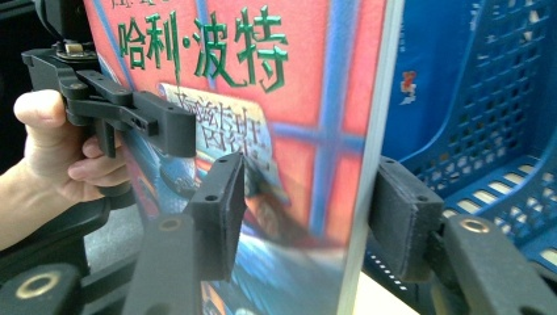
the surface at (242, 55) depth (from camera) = 8.8 centimeters.
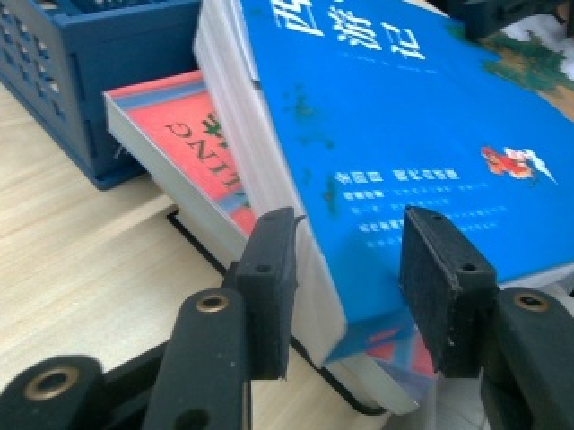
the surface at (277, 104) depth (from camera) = 14.6 centimeters.
